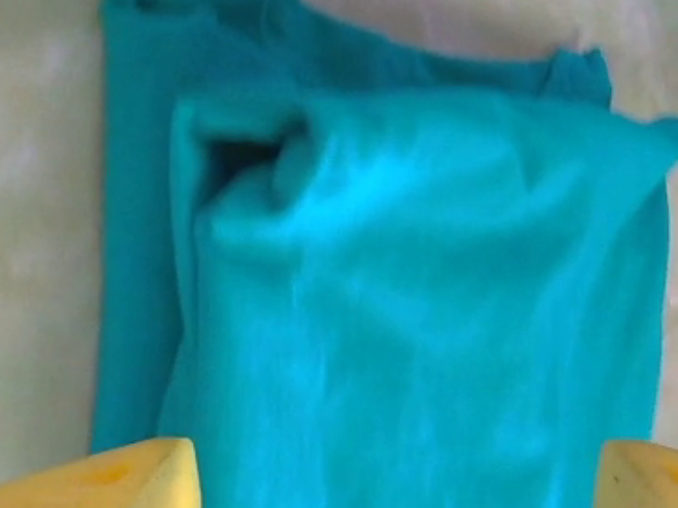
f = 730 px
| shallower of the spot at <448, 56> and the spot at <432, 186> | The spot at <432, 186>. |
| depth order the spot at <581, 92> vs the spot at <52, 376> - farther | The spot at <581, 92>. |
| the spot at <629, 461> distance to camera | 82 mm. |
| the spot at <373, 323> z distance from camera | 173 mm. |
